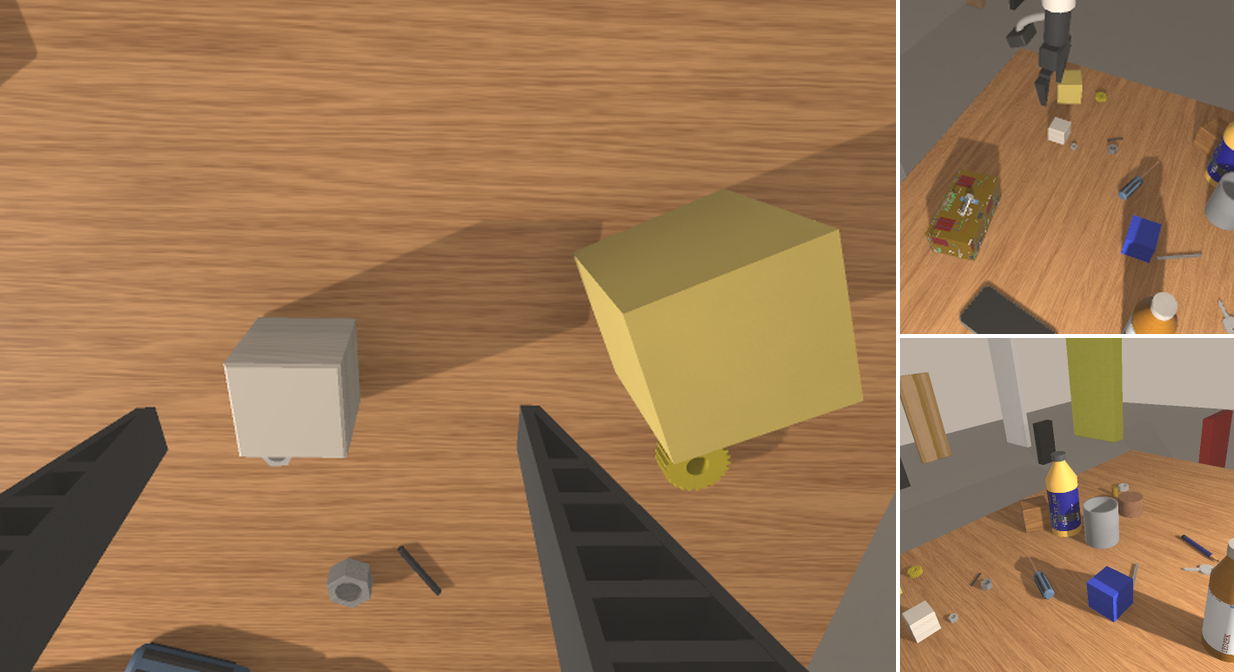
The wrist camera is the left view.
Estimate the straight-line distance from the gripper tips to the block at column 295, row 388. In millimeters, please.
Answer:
approximately 61 mm
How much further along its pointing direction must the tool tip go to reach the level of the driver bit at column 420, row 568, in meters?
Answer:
approximately 0.079 m
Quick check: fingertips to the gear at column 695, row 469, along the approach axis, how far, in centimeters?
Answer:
approximately 7.7 cm
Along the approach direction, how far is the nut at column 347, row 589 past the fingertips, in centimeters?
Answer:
approximately 7.7 cm
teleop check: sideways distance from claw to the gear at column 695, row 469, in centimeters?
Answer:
13.0 cm to the right
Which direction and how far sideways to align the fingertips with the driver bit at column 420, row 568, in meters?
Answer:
0.013 m to the right
